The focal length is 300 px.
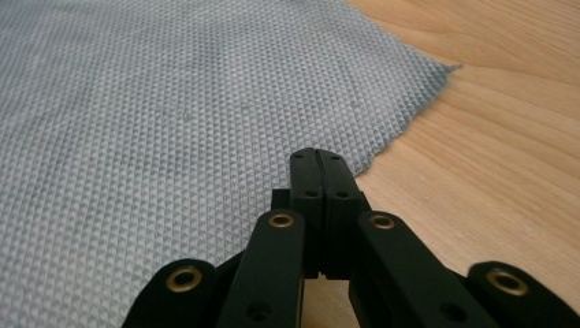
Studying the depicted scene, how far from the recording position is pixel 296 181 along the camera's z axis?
0.085 metres

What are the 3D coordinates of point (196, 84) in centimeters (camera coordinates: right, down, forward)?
(-4.4, -3.8, 14.0)

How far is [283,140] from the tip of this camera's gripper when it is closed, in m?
0.024

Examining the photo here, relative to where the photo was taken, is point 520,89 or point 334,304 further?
point 520,89

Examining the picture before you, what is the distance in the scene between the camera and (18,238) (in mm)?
104

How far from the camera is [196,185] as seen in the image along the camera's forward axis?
11.4 centimetres

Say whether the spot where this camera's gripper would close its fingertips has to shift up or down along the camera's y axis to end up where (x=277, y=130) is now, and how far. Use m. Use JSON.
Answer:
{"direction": "up", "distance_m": 0.021}

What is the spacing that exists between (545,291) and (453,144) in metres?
0.083

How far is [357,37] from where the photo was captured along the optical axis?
0.157 metres

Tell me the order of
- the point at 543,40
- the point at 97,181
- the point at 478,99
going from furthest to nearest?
the point at 543,40
the point at 478,99
the point at 97,181

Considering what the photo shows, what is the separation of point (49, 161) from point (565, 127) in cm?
22.0

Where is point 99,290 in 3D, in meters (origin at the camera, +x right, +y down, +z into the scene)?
(-0.054, 0.036, 0.083)

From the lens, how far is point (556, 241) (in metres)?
0.107

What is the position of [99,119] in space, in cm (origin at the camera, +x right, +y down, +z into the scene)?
(-8.3, -1.9, 12.9)

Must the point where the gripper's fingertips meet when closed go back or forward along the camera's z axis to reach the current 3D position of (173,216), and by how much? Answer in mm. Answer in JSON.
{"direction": "back", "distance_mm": 19}

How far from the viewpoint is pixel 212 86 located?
139 millimetres

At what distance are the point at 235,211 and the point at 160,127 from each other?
6.0cm

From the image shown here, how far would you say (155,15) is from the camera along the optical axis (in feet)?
0.535

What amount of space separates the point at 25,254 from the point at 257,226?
93mm

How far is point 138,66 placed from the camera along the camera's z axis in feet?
0.478

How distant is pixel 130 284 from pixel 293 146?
7.1 cm

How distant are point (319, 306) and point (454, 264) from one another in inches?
1.94

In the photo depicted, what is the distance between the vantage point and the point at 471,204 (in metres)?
0.113

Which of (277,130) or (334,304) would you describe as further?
(277,130)

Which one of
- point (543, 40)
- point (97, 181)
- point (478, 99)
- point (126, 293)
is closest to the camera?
point (126, 293)

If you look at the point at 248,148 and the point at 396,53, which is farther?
the point at 396,53

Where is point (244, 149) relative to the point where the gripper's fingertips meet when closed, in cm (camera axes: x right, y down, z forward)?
(-2.8, -1.2, 1.2)
